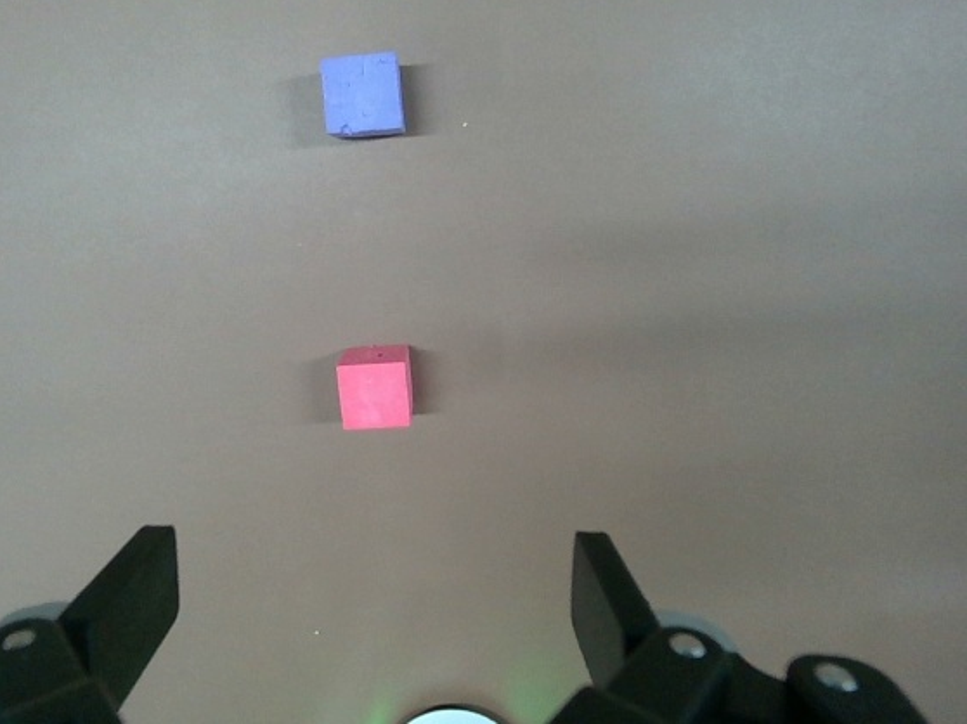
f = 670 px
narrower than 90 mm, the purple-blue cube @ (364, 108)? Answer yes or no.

yes

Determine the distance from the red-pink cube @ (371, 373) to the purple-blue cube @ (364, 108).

Measured point to point, the red-pink cube @ (371, 373) and the purple-blue cube @ (364, 108) are 220 mm apart.

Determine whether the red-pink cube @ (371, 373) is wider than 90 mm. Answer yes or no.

no

